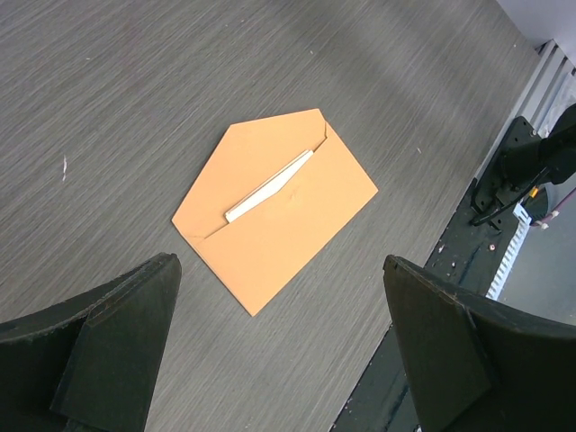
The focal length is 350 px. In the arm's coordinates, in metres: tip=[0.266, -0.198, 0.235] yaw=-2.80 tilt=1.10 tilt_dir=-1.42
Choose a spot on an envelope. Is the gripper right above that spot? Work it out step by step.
Envelope: pixel (255, 252)
Spot straight below the gripper: (204, 275)
Gap right in the picture ≈ 0.051 m
Gap up in the picture ≈ 0.024 m
Picture right, in the arm's axes = (cos(yaw), sin(yaw)) = (cos(-2.80), sin(-2.80)) = (-0.942, -0.335)
Picture up, in the arm's axes = (-sin(yaw), cos(yaw)) = (0.335, -0.942)
Move = gap right × picture right + gap up × picture up = 0.051 × (-0.942, -0.335) + 0.024 × (0.335, -0.942) = (-0.040, -0.040) m
Goal = tip + move = (0.266, -0.198) + (-0.040, -0.040) = (0.226, -0.238) m
Length of the move = √((-0.040)² + (-0.040)²) = 0.057 m
Lined up (within 0.02 m)? 0.057 ≥ 0.02, so no
